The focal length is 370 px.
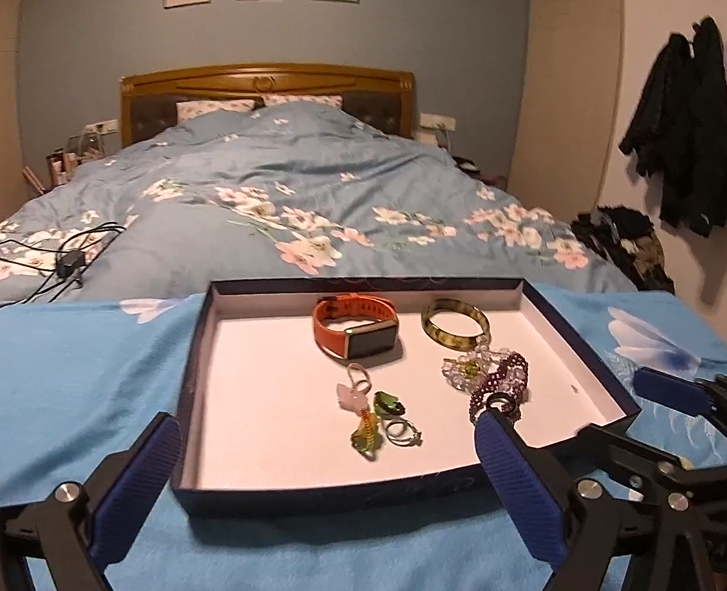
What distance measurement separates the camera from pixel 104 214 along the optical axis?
30.89 inches

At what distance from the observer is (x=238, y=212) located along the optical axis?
615 mm

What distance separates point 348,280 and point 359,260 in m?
0.302

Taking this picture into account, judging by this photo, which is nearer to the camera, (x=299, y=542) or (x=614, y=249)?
(x=299, y=542)

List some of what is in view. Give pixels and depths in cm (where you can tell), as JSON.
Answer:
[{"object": "dark-rimmed box lid", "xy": [199, 391], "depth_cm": 20.6}, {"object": "floral duvet", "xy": [264, 195], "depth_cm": 78.4}, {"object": "silver ring", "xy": [404, 433]}, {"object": "orange smartwatch", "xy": [356, 326]}, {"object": "purple bead bracelet", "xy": [502, 382]}, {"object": "blanket", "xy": [44, 403], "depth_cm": 17.0}]

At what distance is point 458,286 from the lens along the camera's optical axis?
1.093ft

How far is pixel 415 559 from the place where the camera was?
142mm

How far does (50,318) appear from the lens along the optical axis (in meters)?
0.245

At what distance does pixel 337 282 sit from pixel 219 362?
117 mm

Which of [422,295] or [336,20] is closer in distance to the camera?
[422,295]

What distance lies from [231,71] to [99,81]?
2.975ft

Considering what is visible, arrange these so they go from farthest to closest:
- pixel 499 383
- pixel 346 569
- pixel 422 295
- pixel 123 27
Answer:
pixel 123 27 > pixel 422 295 > pixel 499 383 > pixel 346 569

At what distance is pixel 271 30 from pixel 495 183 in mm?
1839

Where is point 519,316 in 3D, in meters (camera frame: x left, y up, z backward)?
(-0.157, -0.019, -0.344)

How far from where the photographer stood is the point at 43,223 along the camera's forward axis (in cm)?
69.0

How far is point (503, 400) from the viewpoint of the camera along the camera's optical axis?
23.9 cm

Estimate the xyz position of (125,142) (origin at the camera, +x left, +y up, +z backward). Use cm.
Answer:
(144.6, 98.1, -177.9)

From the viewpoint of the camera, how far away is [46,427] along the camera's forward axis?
0.155 metres
